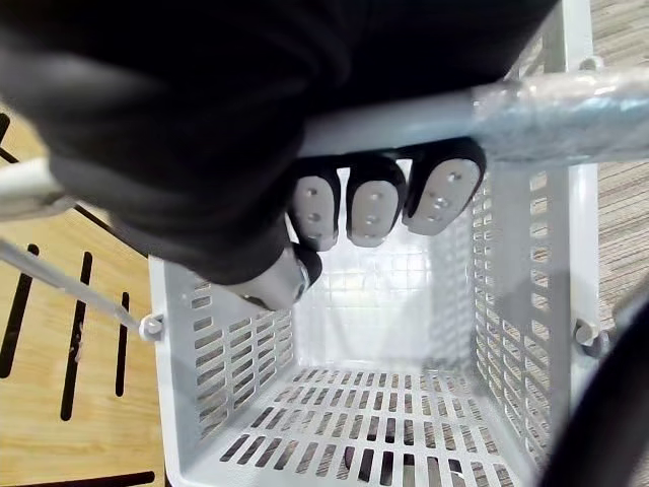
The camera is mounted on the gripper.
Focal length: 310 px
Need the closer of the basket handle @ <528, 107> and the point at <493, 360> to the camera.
the basket handle @ <528, 107>
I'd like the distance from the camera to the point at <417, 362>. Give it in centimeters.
about 35.7 cm
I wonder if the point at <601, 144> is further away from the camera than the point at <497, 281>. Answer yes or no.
no
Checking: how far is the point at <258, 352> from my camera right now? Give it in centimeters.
about 30.9 cm
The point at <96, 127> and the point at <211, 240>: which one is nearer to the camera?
the point at <96, 127>
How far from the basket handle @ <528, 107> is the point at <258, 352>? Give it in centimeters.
about 29.5 cm
